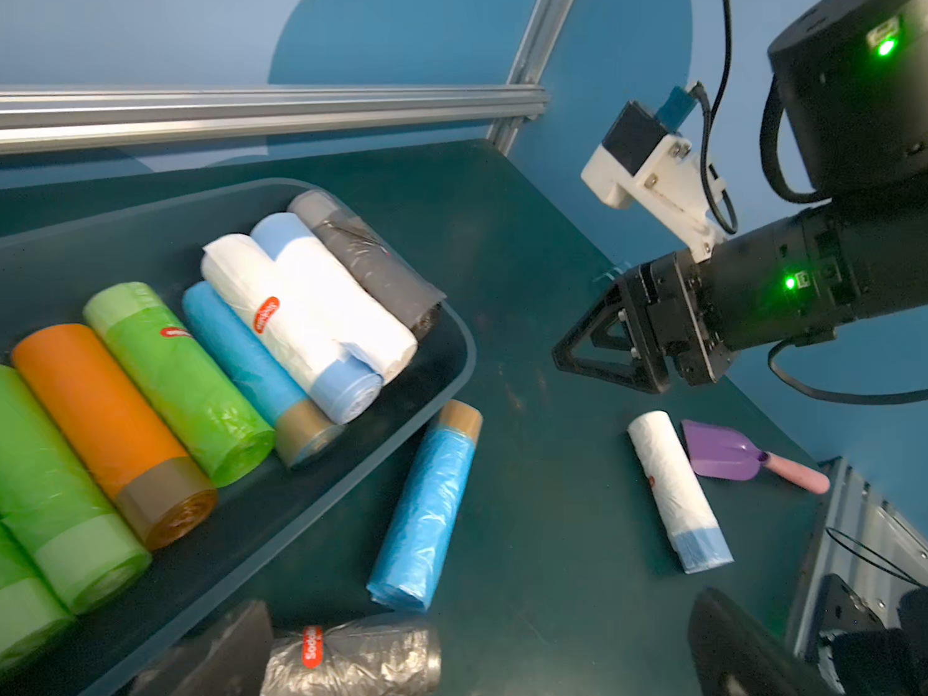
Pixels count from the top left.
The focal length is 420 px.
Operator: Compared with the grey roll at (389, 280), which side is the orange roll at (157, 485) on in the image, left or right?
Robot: Left.
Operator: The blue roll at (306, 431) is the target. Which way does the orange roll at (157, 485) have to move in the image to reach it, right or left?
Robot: Right.
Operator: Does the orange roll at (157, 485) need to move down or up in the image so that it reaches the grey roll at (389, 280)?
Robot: Up.
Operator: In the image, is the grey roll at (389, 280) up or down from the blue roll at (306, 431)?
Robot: Up.
